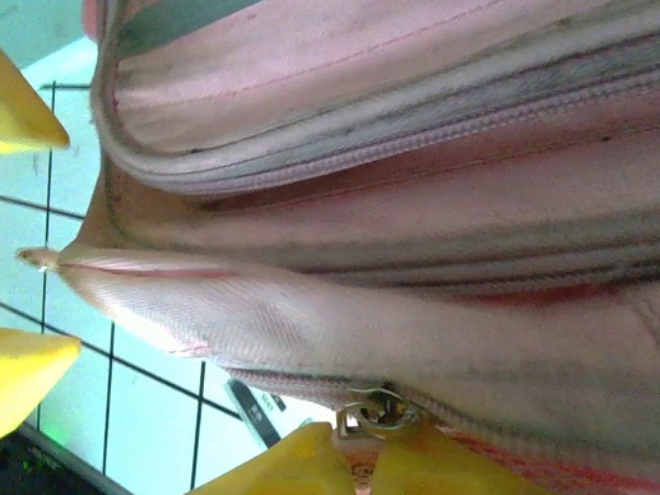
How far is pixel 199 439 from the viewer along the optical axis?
33.5 cm

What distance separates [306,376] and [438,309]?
2.7 centimetres

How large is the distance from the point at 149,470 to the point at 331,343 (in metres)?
0.34

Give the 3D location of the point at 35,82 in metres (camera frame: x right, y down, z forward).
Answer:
(-0.250, -0.139, 0.438)

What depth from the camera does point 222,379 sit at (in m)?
0.32

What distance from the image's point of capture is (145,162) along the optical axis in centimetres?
11.7

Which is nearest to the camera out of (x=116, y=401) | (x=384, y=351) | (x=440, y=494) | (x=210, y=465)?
(x=440, y=494)

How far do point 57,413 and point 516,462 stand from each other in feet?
1.49

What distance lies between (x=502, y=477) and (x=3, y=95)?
0.11 m

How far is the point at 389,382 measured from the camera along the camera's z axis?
0.289ft

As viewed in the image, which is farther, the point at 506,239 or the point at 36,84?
the point at 36,84

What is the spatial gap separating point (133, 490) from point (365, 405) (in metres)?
0.36

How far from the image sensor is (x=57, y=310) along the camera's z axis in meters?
0.43

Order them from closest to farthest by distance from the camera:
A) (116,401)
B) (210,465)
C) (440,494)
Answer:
(440,494)
(210,465)
(116,401)

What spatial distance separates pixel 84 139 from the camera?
39.8cm

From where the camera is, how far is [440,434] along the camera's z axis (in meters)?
0.08

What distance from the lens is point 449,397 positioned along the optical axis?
0.278 feet

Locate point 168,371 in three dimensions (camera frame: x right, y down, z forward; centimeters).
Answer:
(-11.2, 8.7, 35.1)

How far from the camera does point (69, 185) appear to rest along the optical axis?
0.41 m

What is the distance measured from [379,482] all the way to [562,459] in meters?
0.03

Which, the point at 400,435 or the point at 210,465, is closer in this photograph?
the point at 400,435

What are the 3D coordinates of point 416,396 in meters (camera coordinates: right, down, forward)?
(0.015, 0.026, 0.087)

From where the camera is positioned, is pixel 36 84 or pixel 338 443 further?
pixel 36 84
